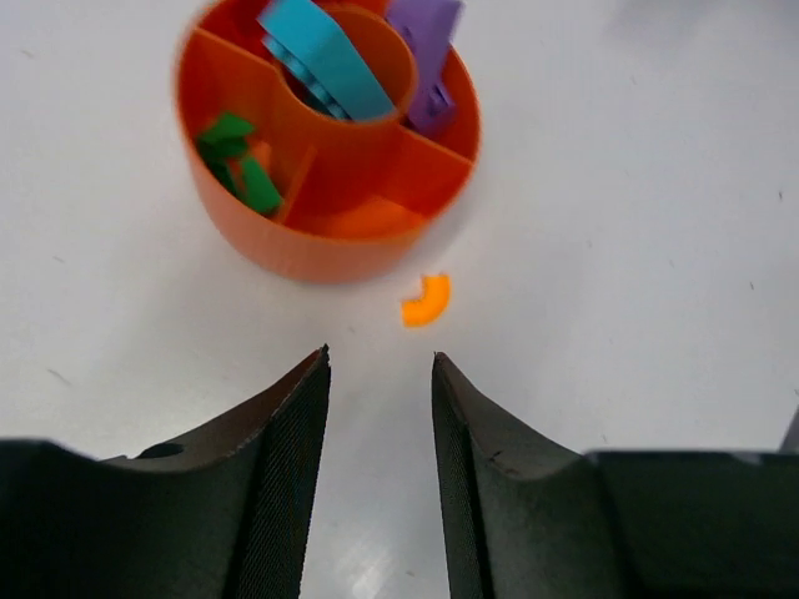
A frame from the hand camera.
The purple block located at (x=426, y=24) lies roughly 17 centimeters from the fingertips.
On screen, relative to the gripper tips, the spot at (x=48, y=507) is lower.
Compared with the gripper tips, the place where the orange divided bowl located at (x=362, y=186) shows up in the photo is higher.
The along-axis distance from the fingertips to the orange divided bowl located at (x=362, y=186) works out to 14 centimeters.
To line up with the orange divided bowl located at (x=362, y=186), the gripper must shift left.
